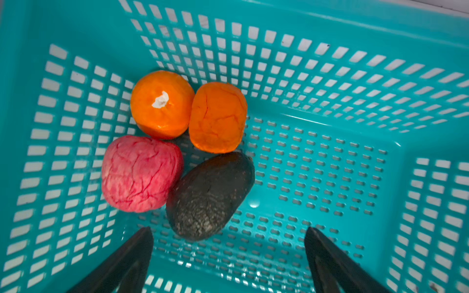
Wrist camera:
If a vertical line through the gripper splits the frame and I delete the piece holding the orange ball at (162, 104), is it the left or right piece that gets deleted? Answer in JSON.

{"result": "left"}

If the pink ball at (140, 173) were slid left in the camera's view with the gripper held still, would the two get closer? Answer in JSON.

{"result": "no"}

